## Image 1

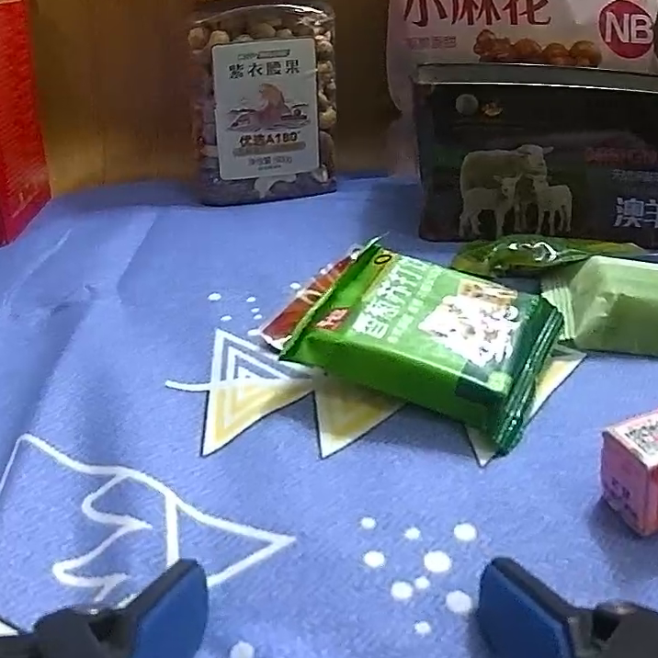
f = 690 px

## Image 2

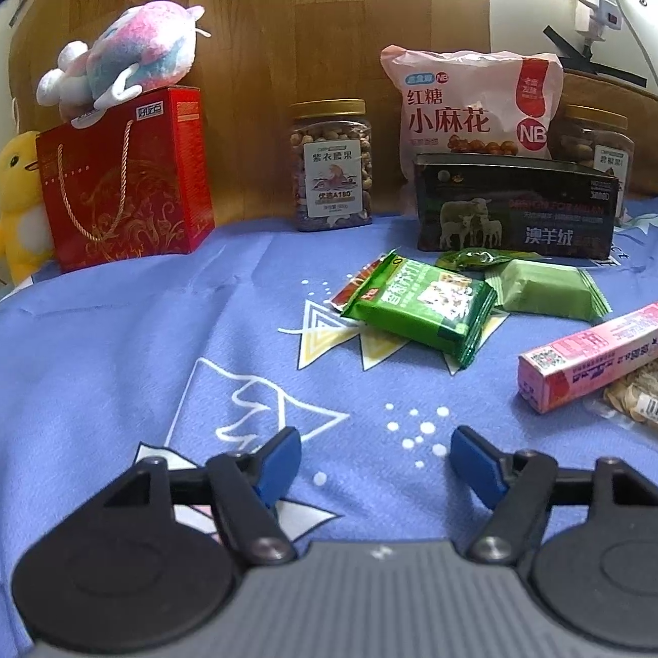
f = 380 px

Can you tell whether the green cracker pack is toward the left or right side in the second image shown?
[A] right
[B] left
[A] right
